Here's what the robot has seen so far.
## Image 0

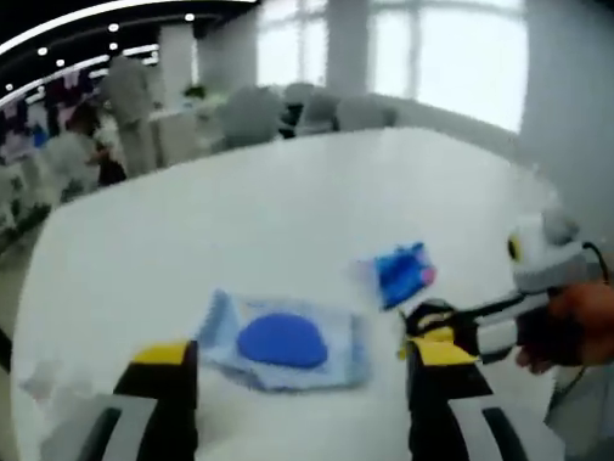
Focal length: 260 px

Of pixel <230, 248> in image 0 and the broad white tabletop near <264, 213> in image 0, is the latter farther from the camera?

yes

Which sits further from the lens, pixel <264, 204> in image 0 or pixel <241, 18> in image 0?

pixel <241, 18> in image 0

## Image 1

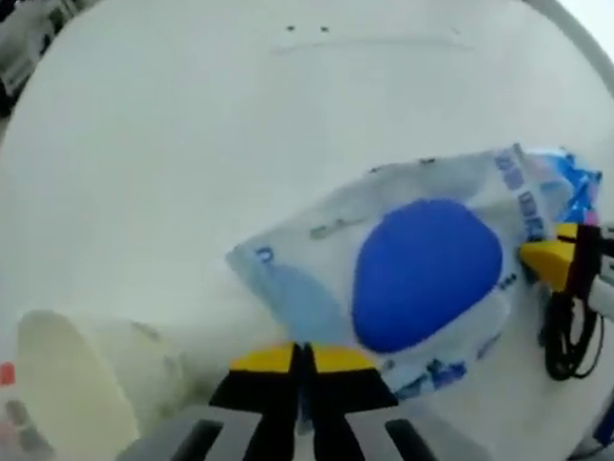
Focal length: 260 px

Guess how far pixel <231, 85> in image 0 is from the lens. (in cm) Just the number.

449

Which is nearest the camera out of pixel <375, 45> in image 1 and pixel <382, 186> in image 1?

pixel <382, 186> in image 1

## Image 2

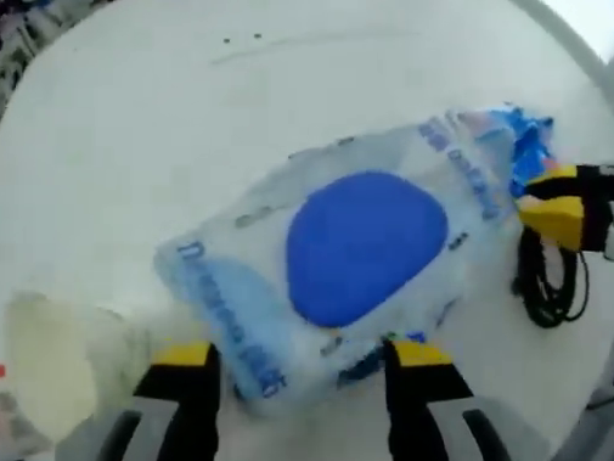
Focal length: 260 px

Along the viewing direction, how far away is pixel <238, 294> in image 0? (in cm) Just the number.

36

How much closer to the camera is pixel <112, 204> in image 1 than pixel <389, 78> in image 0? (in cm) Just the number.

219

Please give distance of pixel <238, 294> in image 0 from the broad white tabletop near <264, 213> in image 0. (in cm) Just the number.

25

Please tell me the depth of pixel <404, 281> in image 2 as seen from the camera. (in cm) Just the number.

14

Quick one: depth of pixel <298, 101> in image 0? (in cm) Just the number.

249

